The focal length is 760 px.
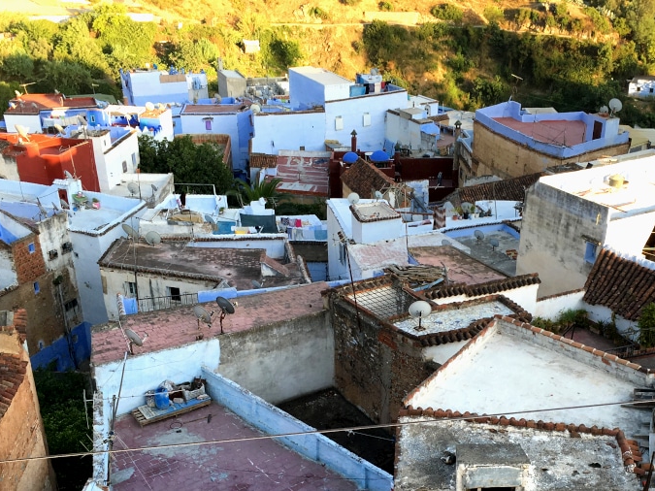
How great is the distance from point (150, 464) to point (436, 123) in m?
36.2

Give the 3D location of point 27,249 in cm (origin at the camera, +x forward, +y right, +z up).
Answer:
(2584, -981, -14)

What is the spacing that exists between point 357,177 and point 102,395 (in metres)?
21.6

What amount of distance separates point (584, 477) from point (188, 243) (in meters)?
18.5

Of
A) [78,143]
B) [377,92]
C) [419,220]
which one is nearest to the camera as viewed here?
[419,220]

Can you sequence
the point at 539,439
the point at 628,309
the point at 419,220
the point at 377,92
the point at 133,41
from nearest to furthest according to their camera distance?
the point at 539,439, the point at 628,309, the point at 419,220, the point at 377,92, the point at 133,41

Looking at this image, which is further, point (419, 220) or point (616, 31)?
point (616, 31)

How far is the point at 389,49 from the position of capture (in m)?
73.6

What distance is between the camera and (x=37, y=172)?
33091mm

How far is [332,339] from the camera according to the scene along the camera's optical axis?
16.8m

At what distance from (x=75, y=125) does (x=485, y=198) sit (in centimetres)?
2116

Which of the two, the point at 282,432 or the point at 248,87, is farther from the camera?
the point at 248,87

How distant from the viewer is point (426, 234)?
24.0 metres

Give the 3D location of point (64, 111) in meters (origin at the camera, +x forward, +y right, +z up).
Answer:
(41.80, -13.97, 7.18)

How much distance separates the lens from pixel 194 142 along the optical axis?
46697mm

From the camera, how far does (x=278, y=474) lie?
1344cm

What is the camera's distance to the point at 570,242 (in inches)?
731

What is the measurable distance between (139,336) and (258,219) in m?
15.0

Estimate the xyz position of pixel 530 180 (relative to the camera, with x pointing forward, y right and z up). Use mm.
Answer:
(31262, 8511, 2712)

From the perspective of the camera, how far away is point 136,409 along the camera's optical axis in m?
15.2

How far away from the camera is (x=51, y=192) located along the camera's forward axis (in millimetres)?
30053

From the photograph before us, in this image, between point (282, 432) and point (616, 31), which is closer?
point (282, 432)

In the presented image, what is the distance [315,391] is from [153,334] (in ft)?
12.3
